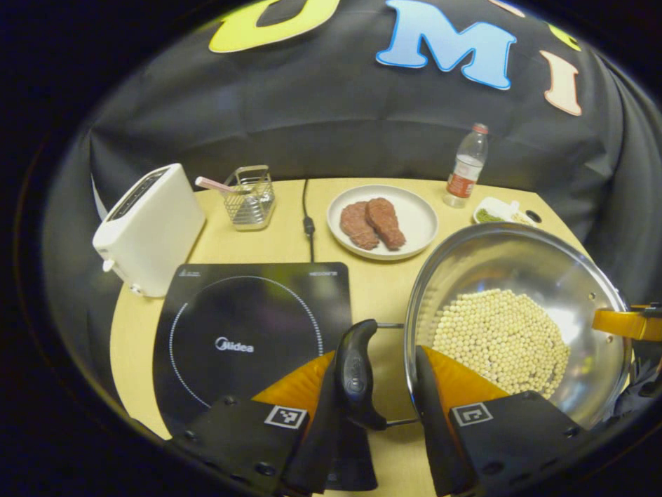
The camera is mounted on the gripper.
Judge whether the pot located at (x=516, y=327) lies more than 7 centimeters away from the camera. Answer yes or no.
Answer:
yes
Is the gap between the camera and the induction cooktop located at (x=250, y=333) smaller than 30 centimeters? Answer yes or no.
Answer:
yes
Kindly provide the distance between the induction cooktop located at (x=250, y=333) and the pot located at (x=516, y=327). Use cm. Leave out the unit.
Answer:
30.0
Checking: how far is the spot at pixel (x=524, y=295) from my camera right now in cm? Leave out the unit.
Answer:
18.8
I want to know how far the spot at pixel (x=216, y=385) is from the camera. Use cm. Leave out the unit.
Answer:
18.5
